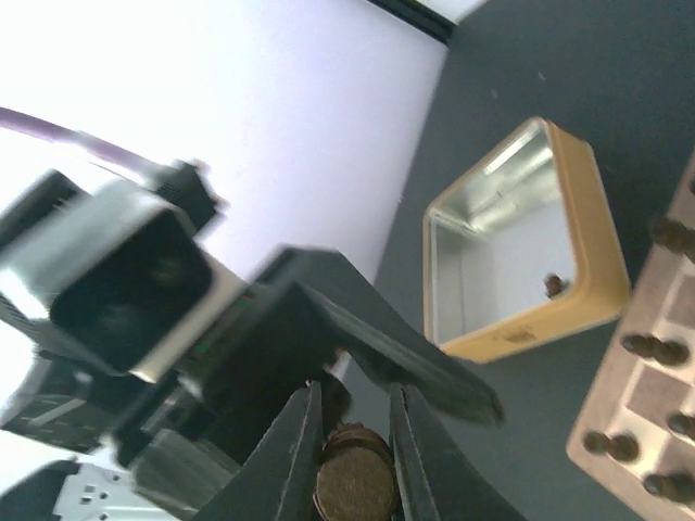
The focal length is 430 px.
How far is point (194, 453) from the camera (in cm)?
12.3
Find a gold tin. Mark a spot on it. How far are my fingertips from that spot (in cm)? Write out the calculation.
Where the fingertips would meet: at (355, 409), depth ~ 9.6 cm
Gold tin: at (521, 250), depth ~ 43.1 cm
Forward = object depth - fingertip depth = 43.1 - 9.6 = 33.5 cm
Right of the fingertips ~ 17.9 cm
Down from the fingertips ~ -4.5 cm
Straight-line distance = sqrt(forward**2 + right**2 + down**2) = sqrt(33.5**2 + 17.9**2 + (-4.5)**2) = 38.2 cm
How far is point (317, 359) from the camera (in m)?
0.165
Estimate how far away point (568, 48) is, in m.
0.456
